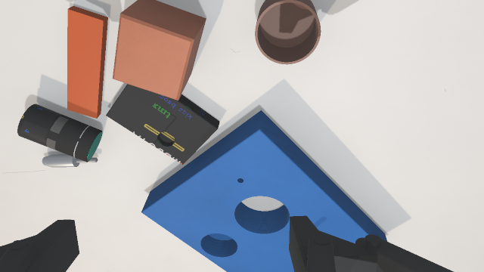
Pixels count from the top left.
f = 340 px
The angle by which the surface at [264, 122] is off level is 90°.
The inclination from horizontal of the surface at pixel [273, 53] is 89°.
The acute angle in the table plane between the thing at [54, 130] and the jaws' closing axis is 25°.
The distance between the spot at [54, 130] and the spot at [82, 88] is 4 cm.
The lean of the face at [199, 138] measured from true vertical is 90°.
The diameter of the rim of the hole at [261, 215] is 4 cm.
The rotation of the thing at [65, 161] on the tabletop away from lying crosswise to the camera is 6°.
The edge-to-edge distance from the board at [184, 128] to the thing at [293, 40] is 7 cm.
